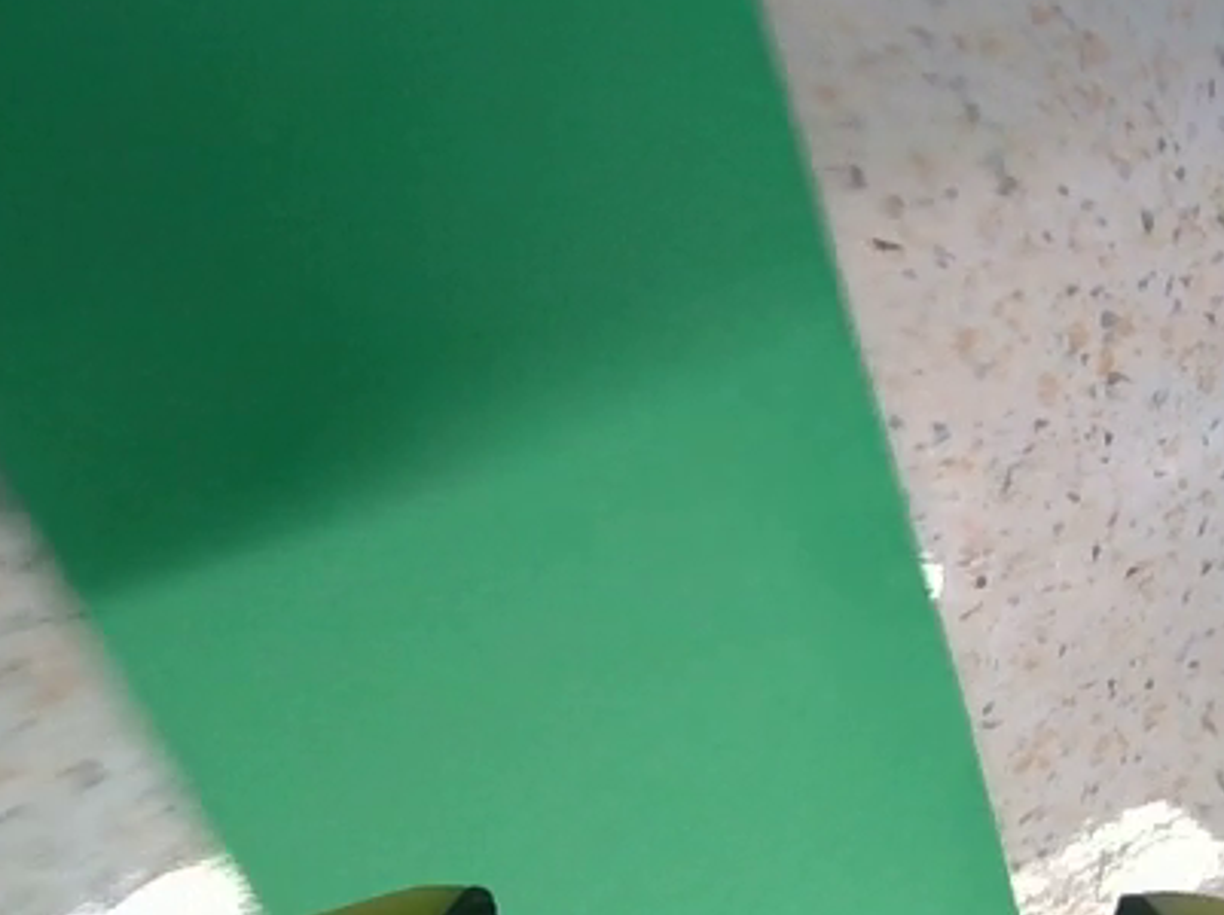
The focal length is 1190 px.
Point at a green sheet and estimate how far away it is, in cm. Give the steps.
Location: (309, 147)
Edge pixels: (54, 548), (843, 311)
Size in pixels = √((843 - 54)² + (548 - 311)²) = 824 px
Real size ≈ 9.9 cm
Depth = focal length × real size / size in pixels = 1190 × 9.9 / 824 = 14.3 cm
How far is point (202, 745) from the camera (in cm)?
14.2
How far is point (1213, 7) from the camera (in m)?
0.17
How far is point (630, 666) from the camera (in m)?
0.16
